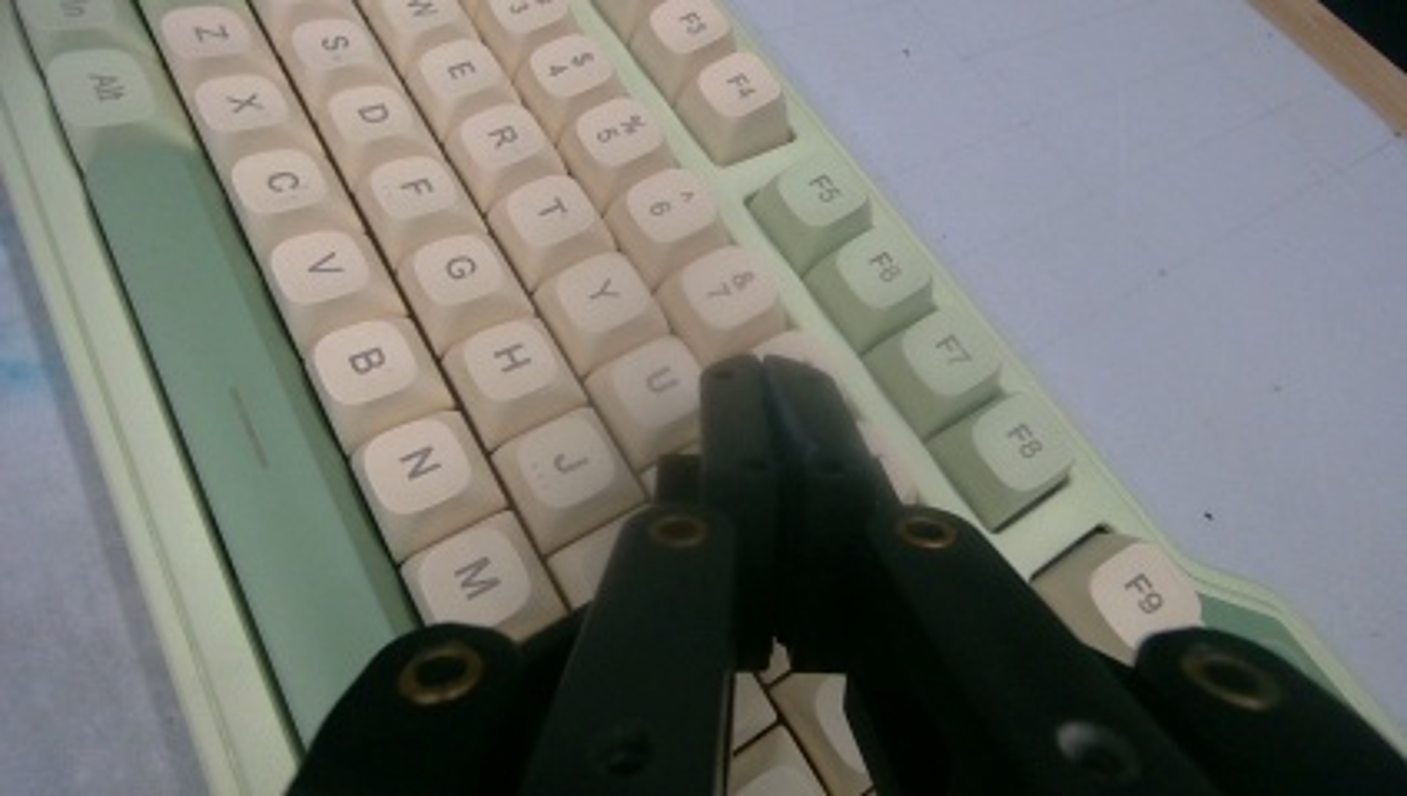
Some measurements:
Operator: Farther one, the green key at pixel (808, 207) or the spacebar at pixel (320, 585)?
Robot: green key
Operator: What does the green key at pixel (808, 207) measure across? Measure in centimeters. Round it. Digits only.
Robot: 2
